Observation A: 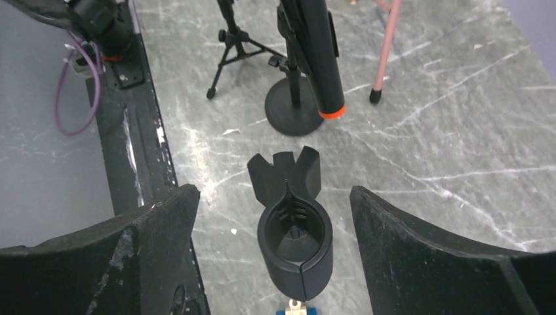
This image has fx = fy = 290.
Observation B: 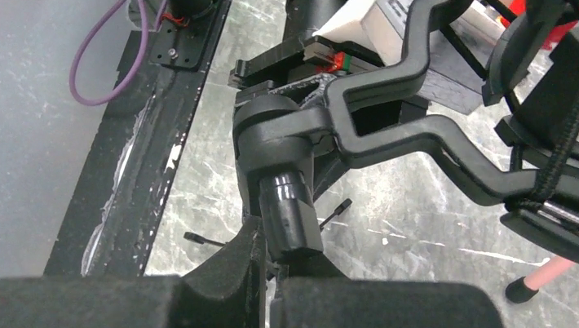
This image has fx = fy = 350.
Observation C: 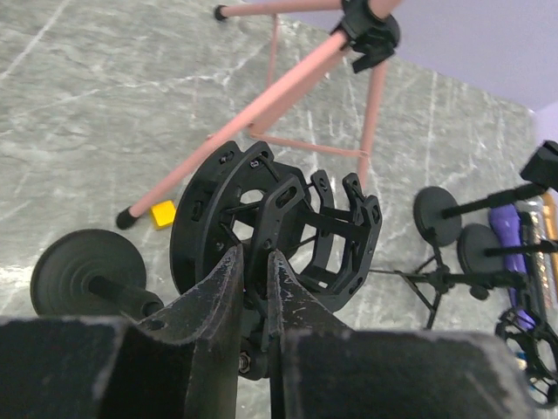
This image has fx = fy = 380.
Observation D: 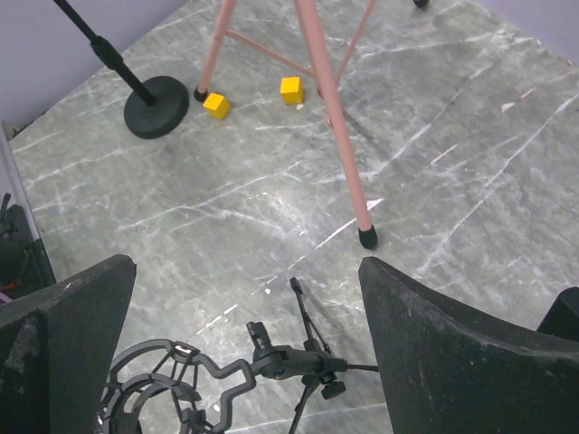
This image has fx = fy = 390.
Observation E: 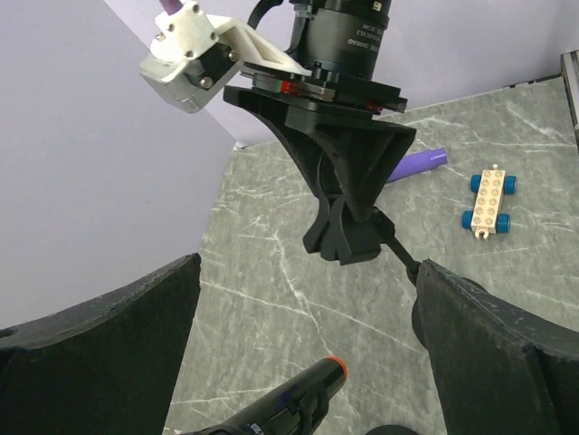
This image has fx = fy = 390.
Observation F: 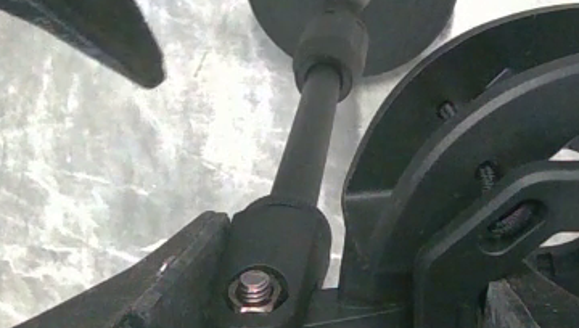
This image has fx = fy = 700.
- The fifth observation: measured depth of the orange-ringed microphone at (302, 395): 29 centimeters
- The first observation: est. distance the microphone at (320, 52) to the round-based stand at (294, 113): 25 centimeters
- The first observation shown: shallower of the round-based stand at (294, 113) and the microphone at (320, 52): the microphone
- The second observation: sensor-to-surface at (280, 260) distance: 9 centimeters
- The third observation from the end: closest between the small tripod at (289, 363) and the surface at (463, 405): the surface at (463, 405)
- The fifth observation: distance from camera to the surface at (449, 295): 11 centimeters
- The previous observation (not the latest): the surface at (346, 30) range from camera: 22 centimeters
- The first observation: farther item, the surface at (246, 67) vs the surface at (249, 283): the surface at (246, 67)
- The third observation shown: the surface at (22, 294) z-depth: 37 centimeters
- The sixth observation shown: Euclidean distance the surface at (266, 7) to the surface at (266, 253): 25 centimeters
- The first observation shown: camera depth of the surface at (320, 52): 26 centimeters
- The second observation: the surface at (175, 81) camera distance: 47 centimeters
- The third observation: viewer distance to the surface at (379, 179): 64 centimeters
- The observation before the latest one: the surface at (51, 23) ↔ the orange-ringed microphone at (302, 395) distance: 69 centimeters
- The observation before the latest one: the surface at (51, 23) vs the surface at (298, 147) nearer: the surface at (298, 147)
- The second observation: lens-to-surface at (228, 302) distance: 4 centimeters
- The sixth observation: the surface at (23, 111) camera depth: 42 centimeters
